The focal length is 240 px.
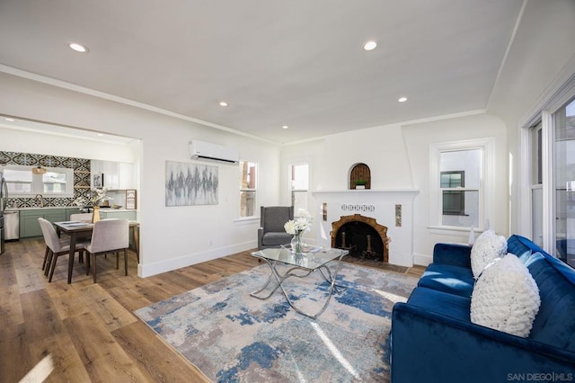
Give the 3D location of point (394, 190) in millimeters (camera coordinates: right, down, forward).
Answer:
(1910, -24, 4188)

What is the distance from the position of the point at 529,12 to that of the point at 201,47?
7.97 ft

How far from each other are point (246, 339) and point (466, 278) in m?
2.18

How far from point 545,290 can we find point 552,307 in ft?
0.58

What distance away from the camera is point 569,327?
100 centimetres

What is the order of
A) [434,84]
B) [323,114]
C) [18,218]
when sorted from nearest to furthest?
1. [434,84]
2. [323,114]
3. [18,218]

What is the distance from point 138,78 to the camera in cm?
262

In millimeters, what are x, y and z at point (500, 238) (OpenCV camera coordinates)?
(1998, 442, 2203)

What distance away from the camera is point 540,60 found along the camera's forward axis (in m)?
1.92

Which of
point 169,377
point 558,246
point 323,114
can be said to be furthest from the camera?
point 323,114

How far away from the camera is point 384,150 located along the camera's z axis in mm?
4395

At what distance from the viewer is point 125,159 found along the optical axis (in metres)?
6.59

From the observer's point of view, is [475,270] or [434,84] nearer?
[475,270]

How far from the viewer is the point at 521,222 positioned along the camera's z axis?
107 inches

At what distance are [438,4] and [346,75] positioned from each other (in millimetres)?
1051

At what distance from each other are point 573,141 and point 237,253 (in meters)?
4.85

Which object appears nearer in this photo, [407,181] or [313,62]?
[313,62]

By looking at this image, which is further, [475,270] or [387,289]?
[387,289]

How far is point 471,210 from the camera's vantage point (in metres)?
3.88

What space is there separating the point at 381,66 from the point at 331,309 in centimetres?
260

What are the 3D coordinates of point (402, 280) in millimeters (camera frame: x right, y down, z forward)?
(1665, 1299, 3420)

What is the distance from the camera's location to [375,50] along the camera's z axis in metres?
2.10

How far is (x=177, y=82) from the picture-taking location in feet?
8.91
